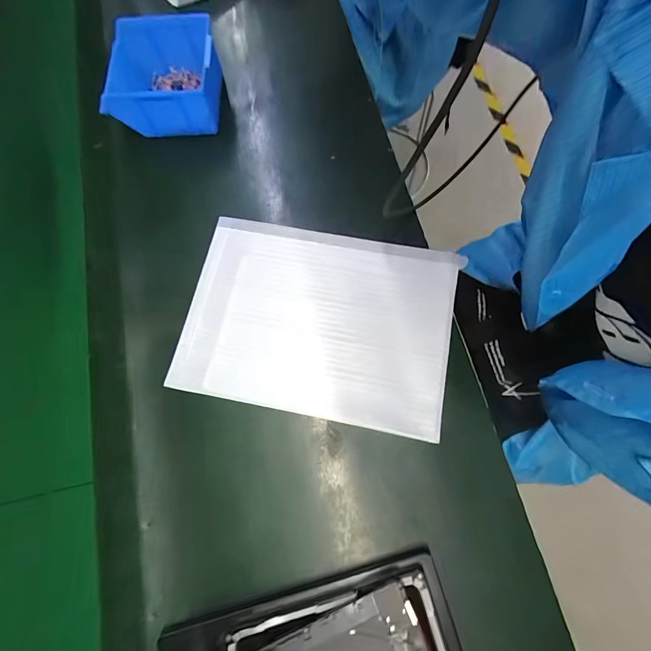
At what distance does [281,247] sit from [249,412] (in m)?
0.186

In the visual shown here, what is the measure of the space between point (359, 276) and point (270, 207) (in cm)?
13.9

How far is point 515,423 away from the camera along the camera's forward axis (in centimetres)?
48.3

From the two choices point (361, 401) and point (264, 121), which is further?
point (264, 121)

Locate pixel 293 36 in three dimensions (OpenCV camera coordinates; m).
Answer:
(-0.049, -0.444, 0.503)

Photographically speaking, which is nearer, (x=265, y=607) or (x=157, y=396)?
(x=265, y=607)

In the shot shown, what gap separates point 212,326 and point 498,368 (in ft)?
1.193

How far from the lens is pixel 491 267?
478 millimetres

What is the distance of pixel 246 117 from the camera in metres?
0.435

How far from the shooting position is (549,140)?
235 millimetres

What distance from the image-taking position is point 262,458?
0.320 meters

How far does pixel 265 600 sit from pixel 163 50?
63.0 cm

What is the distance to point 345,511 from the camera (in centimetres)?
30.5

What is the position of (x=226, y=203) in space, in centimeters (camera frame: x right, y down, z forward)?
(-13.0, -16.0, 42.9)

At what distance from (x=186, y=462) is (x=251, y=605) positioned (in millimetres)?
134

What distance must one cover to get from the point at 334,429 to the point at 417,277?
186 millimetres

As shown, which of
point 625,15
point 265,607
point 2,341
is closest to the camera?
point 625,15

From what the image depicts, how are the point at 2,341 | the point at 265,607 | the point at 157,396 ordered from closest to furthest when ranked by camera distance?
the point at 265,607 → the point at 157,396 → the point at 2,341

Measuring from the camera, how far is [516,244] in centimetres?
47.4

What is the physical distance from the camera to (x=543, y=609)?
0.311 m

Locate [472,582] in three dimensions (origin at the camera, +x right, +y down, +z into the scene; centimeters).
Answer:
(14.7, 25.7, 32.7)

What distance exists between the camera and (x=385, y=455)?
1.051ft
